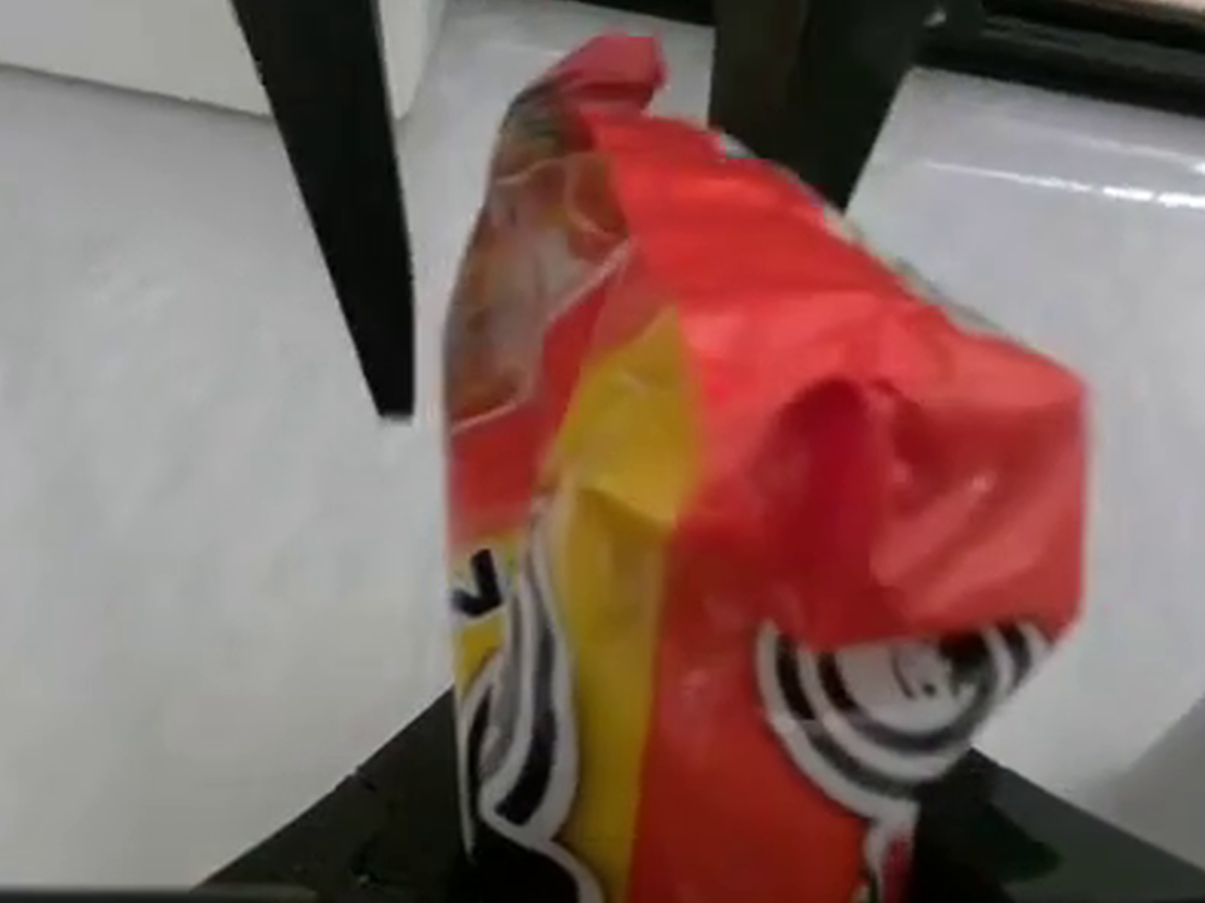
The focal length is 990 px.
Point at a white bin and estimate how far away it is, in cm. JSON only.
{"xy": [126, 25], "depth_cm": 30.0}
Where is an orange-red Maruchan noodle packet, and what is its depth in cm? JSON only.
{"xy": [770, 465], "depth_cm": 5.2}
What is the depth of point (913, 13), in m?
0.094
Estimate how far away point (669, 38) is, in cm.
40.2
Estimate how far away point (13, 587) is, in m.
0.210
